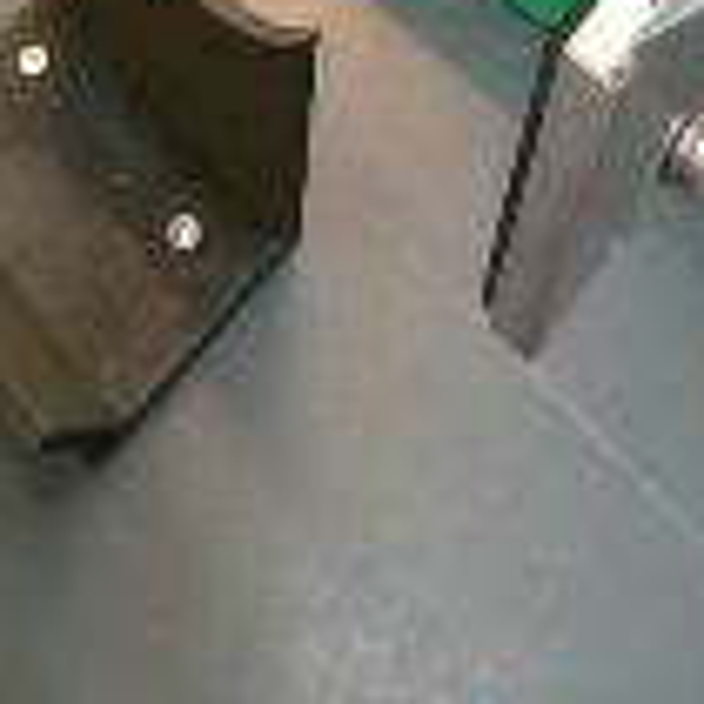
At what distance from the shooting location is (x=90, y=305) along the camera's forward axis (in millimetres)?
318

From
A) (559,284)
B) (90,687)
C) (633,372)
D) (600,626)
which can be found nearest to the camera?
(559,284)

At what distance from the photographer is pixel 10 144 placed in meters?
0.337

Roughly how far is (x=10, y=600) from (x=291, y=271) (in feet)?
0.379

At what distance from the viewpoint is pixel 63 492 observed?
301mm

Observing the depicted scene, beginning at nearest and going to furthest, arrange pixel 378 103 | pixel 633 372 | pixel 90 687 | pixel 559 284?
pixel 559 284 < pixel 90 687 < pixel 633 372 < pixel 378 103

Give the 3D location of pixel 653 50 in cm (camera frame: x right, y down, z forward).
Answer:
(3.1, -2.4, 11.0)

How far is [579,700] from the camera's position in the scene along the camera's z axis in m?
0.297

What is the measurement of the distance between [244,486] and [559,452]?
95mm

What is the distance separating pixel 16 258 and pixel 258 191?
0.078 m

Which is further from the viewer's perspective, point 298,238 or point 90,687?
point 298,238

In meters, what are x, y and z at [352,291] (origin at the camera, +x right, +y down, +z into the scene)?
(-0.001, -0.015, 0.339)

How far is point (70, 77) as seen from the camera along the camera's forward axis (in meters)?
0.350

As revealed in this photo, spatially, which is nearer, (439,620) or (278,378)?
(439,620)

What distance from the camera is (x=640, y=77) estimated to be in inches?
4.43

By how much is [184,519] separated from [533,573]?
100mm

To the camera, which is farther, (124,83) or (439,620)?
(124,83)

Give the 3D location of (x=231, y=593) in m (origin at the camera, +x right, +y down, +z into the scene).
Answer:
(-0.034, 0.050, 0.296)

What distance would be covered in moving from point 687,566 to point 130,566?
15.8cm

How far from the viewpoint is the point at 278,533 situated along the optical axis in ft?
0.997

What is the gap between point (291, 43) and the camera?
0.926ft

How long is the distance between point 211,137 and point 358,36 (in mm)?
75

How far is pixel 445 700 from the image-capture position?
11.49 inches
